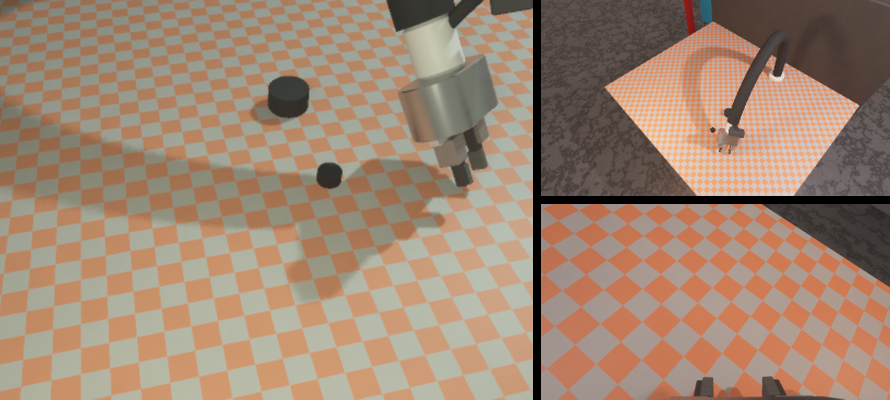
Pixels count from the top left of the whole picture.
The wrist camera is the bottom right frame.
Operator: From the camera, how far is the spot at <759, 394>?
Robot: about 17.4 centimetres
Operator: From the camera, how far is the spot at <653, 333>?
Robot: about 18.1 centimetres
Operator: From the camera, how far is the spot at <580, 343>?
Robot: about 16.8 centimetres
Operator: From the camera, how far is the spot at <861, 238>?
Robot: about 135.0 centimetres
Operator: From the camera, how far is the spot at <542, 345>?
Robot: about 16.2 centimetres
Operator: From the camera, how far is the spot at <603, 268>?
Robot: about 20.1 centimetres
